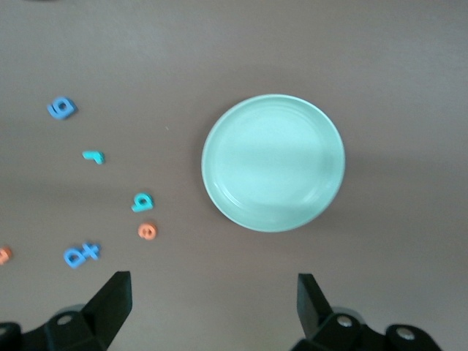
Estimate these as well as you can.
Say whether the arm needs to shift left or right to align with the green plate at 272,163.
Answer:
right
